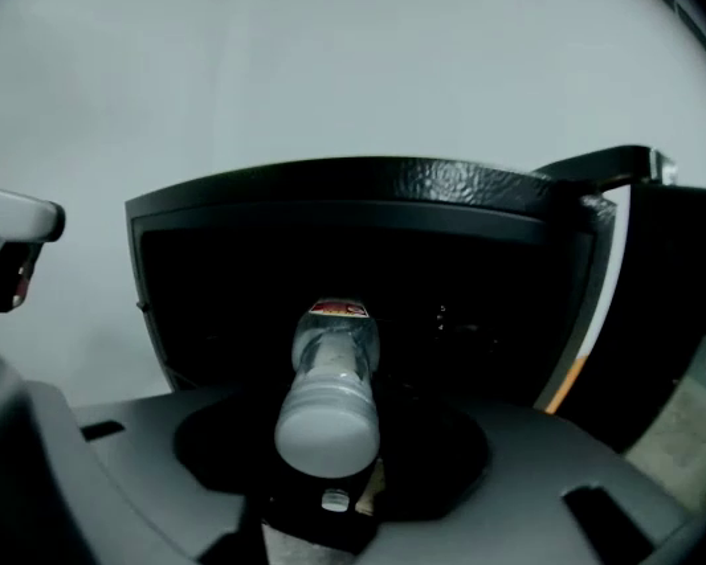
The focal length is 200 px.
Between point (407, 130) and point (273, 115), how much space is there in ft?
1.062

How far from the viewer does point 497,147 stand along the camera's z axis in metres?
0.323

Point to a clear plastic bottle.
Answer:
(330, 397)

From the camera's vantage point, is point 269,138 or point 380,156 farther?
point 269,138

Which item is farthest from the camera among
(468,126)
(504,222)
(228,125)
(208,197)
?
(228,125)

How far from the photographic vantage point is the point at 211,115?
0.345 meters

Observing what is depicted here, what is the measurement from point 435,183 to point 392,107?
42.0 cm

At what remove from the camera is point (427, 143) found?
352 mm

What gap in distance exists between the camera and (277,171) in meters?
0.088

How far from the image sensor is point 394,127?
1.161ft

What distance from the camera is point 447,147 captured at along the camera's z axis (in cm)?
34.7

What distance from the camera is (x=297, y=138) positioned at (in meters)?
0.393

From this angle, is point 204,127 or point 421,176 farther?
point 204,127

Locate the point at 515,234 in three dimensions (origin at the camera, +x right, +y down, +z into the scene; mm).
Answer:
(76, -21, 78)

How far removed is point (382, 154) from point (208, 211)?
1.268 ft

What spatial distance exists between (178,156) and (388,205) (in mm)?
681

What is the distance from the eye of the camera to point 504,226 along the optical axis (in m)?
0.078

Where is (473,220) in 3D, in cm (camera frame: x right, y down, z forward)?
(5.4, -2.7, 8.0)
